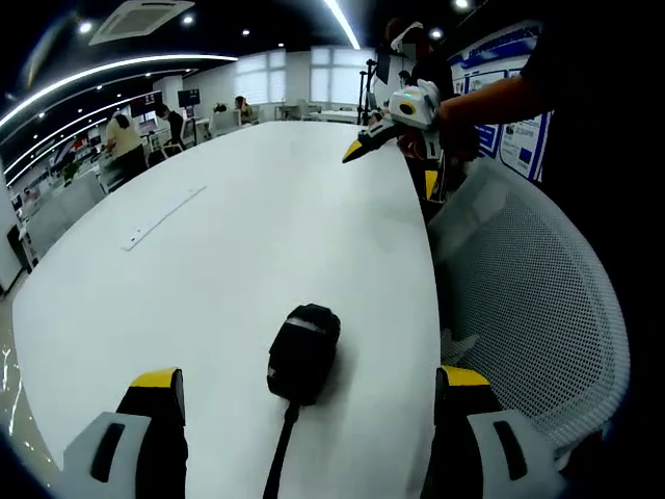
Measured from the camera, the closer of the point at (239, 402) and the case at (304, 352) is the case at (304, 352).
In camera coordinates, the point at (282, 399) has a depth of 190 millimetres.
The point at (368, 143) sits 347 millimetres from the camera.
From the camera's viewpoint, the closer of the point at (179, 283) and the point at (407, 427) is the point at (407, 427).
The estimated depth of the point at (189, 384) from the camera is 189 millimetres.
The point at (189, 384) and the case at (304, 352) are 158 millimetres apart.
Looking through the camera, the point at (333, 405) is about 187 millimetres away.
